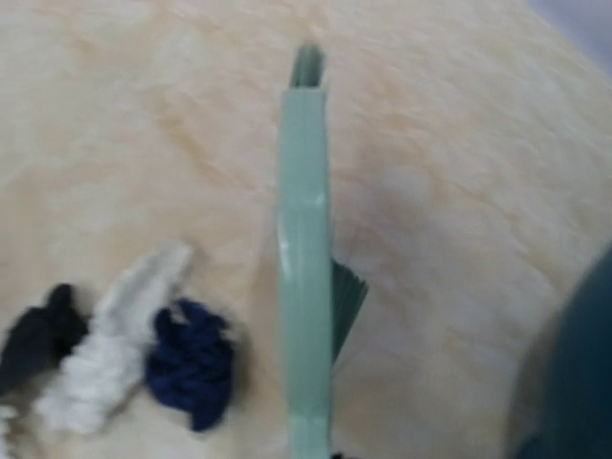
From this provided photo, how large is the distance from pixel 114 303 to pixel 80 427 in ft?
0.16

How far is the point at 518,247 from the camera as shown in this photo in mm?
234

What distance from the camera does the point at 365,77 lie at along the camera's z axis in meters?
0.28

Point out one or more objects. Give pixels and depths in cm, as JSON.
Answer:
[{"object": "brush", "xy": [304, 239], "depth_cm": 8.6}]

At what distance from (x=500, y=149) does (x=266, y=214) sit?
0.480 ft

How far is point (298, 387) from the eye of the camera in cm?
8.9

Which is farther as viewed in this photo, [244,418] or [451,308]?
[451,308]

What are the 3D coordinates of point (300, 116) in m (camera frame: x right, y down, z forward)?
(0.000, -0.024, 0.102)

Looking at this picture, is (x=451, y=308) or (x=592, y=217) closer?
(x=451, y=308)

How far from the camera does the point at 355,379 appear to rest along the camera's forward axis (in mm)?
185

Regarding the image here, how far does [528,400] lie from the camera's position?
0.19 m

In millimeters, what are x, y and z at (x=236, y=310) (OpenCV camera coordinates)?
(-26, 32, 191)

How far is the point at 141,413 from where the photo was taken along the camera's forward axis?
16.4cm

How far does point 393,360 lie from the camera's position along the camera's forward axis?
192 millimetres

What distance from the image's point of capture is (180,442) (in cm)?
16.1

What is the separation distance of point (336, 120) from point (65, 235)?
14.6cm

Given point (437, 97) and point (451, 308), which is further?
point (437, 97)

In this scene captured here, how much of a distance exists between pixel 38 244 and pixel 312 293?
0.501 feet
